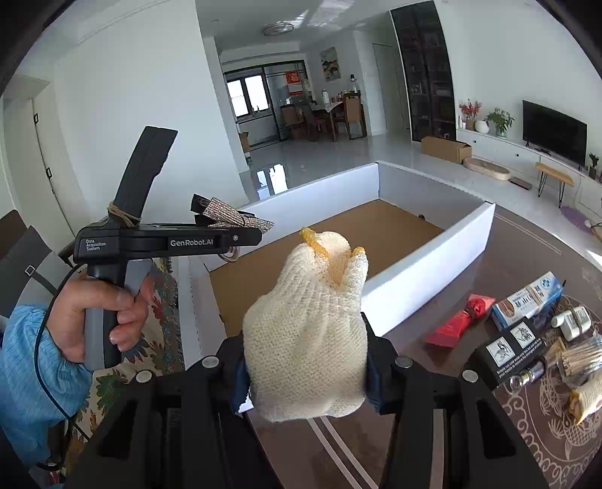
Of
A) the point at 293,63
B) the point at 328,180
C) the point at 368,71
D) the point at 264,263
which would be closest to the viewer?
the point at 264,263

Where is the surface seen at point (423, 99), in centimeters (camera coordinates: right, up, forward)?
(174.3, 234.0, 248.9)

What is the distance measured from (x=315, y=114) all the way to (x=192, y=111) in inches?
126.54

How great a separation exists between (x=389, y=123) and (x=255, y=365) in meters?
5.19

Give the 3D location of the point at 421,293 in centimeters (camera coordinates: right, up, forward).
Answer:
(15.1, -4.5, 27.3)

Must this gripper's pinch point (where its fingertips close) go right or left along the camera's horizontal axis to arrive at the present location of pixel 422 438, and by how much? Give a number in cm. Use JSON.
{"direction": "right", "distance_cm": 2.9}

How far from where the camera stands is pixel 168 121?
1507 mm

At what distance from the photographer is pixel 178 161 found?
173.1 centimetres

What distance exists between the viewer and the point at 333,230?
48.0 centimetres

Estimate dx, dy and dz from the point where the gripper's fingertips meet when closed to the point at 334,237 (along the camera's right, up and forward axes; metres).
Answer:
(0.016, 0.049, 0.001)

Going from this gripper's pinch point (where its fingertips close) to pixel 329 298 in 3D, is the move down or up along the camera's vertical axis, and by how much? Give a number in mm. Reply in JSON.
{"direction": "up", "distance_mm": 20}

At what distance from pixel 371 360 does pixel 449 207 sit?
16.67 inches

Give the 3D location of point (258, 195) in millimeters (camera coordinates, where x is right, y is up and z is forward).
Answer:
(-540, 729, 2558)

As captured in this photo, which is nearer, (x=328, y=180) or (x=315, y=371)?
(x=315, y=371)

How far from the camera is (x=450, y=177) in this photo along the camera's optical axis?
191.4 cm

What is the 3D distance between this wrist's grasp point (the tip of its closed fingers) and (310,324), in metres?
0.04

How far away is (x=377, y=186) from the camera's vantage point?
0.54 meters

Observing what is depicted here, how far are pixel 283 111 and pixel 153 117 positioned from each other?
403.0cm

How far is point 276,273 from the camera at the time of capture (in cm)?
40.9

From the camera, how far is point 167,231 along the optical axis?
141mm

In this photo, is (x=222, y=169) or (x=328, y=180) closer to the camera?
(x=328, y=180)

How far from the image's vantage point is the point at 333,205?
510mm

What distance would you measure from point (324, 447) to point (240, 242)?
0.23 metres

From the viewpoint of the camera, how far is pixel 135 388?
0.06 m

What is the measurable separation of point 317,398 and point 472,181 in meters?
2.50

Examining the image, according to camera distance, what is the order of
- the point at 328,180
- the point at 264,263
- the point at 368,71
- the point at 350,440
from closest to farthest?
1. the point at 350,440
2. the point at 264,263
3. the point at 328,180
4. the point at 368,71

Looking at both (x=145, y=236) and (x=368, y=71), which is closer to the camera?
(x=145, y=236)
